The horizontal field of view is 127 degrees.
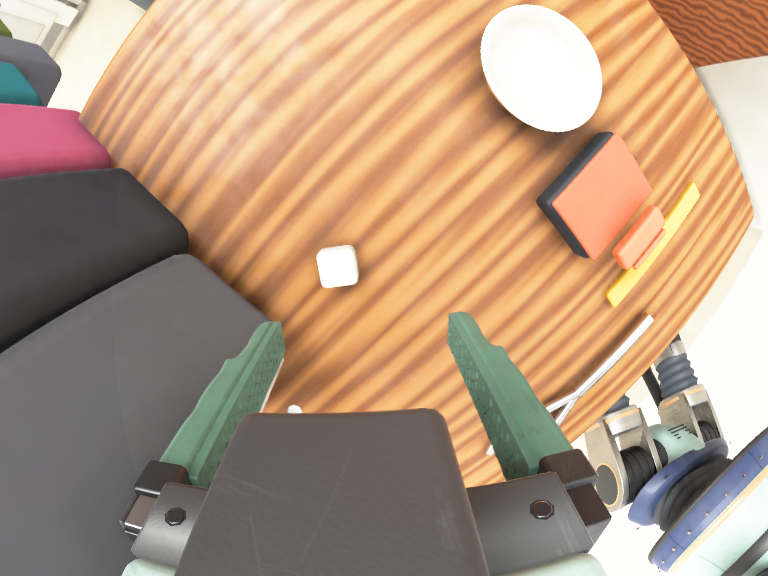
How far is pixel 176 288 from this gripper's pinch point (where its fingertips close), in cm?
13.6

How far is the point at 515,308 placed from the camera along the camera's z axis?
0.308 meters

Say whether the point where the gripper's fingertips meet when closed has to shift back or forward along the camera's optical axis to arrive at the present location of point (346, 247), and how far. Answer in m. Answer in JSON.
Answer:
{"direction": "forward", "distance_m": 0.102}

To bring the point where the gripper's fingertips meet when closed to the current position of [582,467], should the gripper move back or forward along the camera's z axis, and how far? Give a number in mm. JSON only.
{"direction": "back", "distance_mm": 102}

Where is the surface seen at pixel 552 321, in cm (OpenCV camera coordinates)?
(16.7, 3.3, 31.4)

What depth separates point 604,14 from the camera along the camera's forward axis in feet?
0.710

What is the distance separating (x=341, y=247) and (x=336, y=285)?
1.20 inches

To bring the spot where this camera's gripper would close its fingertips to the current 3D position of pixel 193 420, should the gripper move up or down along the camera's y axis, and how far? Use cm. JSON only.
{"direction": "down", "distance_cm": 1.8}

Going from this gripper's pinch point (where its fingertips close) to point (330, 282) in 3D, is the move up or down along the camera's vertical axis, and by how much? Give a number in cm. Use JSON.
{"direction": "up", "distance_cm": 2.6}

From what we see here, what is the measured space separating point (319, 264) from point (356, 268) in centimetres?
2.9

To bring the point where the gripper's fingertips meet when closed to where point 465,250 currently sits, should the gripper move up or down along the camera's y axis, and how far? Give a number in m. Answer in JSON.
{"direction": "up", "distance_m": 0.054}

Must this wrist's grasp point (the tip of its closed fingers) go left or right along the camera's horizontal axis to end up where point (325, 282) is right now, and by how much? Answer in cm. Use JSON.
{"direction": "left", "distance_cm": 3.7}

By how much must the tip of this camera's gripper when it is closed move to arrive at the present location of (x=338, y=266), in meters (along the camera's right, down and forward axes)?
(-0.026, -0.039, 0.100)

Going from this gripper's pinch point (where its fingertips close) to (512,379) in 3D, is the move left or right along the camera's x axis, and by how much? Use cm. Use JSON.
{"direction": "right", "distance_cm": 5.1}

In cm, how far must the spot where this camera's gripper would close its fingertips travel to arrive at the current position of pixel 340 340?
14.9

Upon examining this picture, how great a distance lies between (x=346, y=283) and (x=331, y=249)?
0.096 ft

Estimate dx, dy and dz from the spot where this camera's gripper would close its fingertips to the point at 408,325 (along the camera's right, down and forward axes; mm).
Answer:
(31, 12, 142)

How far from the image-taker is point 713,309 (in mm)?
1254

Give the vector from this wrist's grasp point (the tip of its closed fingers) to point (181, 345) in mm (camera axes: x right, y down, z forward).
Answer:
(-106, 11, 5)

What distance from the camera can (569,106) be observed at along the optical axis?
23.7cm
